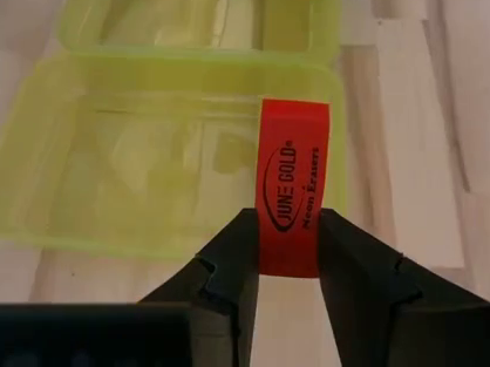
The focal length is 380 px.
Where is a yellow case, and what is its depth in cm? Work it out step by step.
Position in the image: (165, 149)
Edge pixels: (14, 102), (344, 102)
Apparent span = 344 - 14 = 330 px
True span: about 22.3 cm
Distance = focal length * true span / apparent span = 380 * 22.3 / 330 = 25.7 cm
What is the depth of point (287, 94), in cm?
27.9
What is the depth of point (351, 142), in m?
0.272
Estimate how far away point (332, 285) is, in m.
0.090
